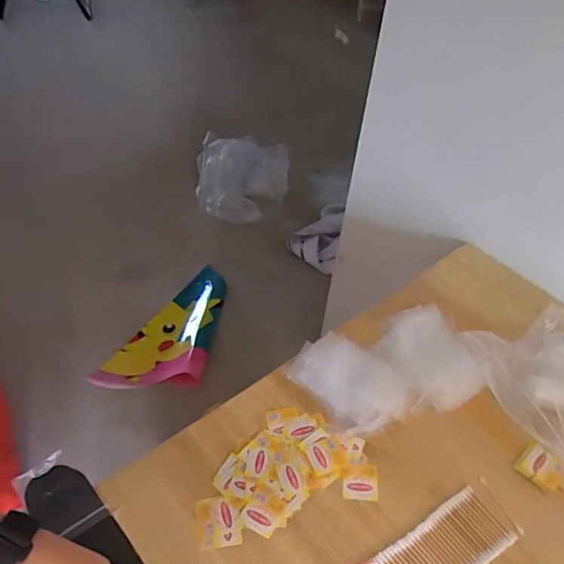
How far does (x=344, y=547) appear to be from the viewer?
1.510 ft

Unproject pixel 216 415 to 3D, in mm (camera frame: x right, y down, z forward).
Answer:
(-77, 160, 570)

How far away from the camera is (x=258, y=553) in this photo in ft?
1.500

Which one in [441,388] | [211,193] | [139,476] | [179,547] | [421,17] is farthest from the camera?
[211,193]

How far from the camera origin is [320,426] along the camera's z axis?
0.565 meters

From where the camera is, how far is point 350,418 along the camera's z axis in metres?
0.569

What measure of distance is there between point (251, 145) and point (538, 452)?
1247mm

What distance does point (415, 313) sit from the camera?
655 mm

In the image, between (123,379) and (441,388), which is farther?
(123,379)

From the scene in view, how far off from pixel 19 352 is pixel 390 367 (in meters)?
0.958

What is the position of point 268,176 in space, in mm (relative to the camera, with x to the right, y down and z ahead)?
(-42, -317, 1660)

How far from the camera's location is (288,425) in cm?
56.5

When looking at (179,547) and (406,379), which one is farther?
(406,379)

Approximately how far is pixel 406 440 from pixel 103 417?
0.832 meters

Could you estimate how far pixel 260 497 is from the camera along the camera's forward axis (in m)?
0.497

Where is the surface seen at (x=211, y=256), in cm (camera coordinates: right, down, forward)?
(-21.3, -6.4, 155.7)

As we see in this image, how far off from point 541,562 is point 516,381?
0.669ft

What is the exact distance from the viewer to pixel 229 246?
1.545 metres

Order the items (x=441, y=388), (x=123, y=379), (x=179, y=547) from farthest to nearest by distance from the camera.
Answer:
(x=123, y=379), (x=441, y=388), (x=179, y=547)

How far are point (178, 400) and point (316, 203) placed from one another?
855 mm

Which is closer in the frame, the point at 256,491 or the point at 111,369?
the point at 256,491

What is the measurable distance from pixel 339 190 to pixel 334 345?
1.149 m

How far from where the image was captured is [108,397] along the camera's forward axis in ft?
3.876
